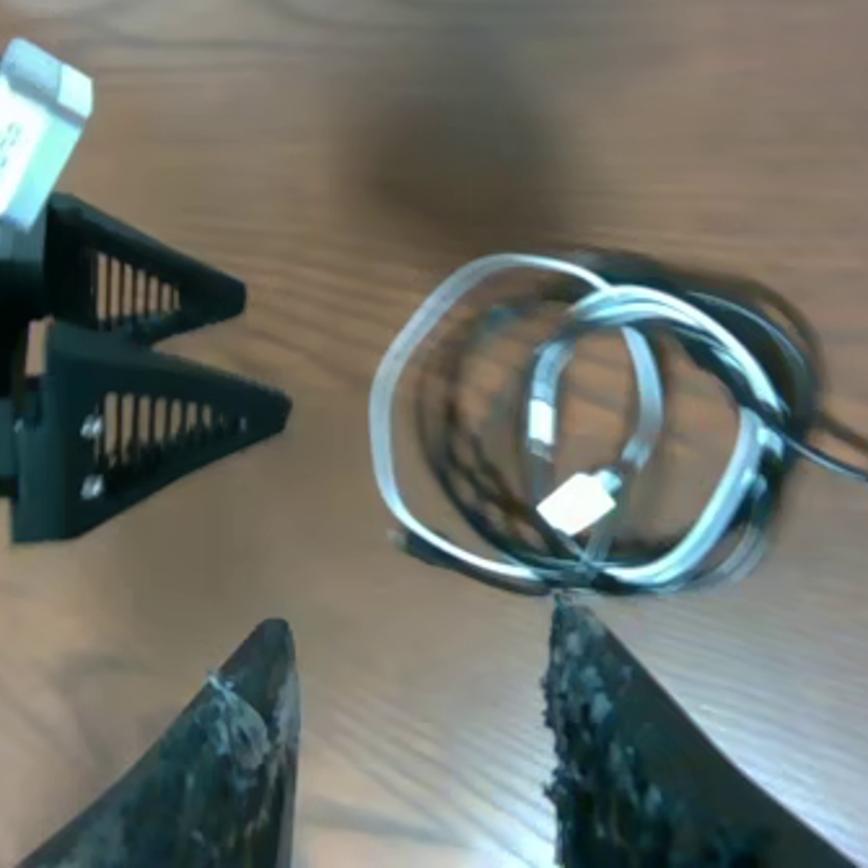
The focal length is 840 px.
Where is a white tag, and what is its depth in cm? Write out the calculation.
Location: (579, 503)
Endpoints: (550, 524), (602, 485)
Apparent span = √((602 - 550)² + (524 - 485)²) = 65 px
Physical span ≈ 2.8 cm
Distance = focal length × physical span / apparent span = 840 × 2.8 / 65 = 36.2 cm
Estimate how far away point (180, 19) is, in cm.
61.0
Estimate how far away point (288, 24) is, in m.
0.53
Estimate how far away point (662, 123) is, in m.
0.37
